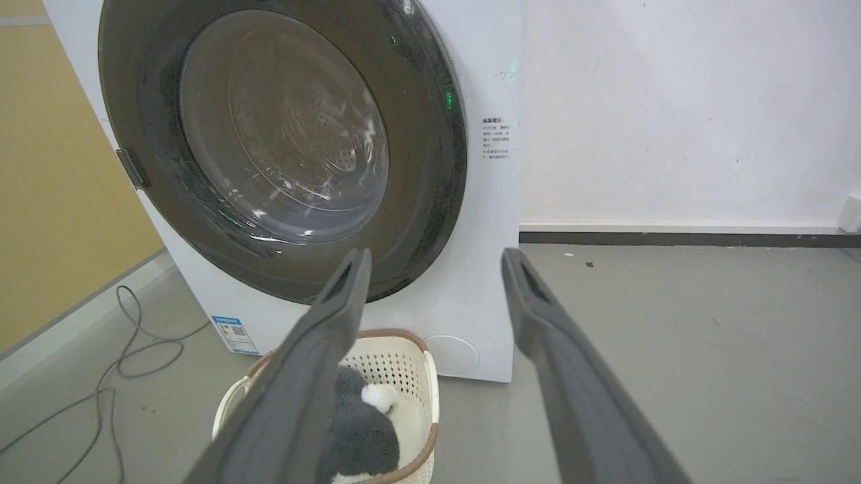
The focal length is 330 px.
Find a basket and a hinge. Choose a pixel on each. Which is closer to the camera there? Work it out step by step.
Basket: at (390, 355), depth ≈ 58.1 cm
Hinge: at (132, 167), depth ≈ 45.1 cm
Depths: 45.1 < 58.1
Closer to the camera: hinge
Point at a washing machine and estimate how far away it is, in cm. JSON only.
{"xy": [309, 118], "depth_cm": 45.6}
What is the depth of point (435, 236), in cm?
40.7
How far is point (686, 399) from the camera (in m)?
0.560
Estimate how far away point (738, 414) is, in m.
0.526
